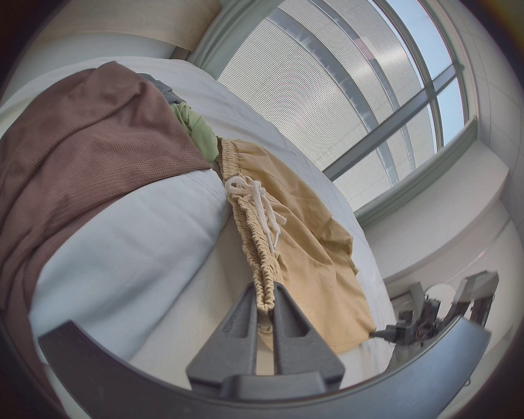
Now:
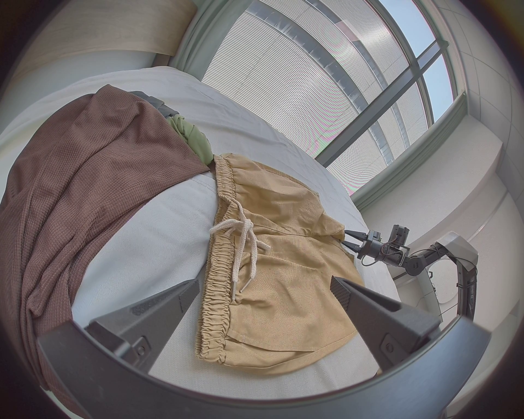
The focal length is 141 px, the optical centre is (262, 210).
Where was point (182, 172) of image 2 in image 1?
[176, 165]
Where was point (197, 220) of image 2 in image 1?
[185, 227]
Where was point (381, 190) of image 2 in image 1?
[383, 211]
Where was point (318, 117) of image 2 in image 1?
[328, 131]
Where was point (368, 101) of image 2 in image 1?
[378, 121]
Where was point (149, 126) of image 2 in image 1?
[148, 109]
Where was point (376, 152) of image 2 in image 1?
[382, 172]
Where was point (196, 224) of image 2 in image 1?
[182, 231]
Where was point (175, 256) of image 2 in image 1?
[148, 270]
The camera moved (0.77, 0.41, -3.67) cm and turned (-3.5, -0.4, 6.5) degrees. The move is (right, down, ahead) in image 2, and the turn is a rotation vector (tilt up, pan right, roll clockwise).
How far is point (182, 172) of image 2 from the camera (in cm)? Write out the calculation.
In image 1: (176, 165)
Lens distortion: too large to triangulate
Depth by eye ≈ 17.0 cm
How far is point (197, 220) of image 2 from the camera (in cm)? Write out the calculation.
In image 1: (185, 227)
Lens distortion: too large to triangulate
Depth by eye ≈ 16.0 cm
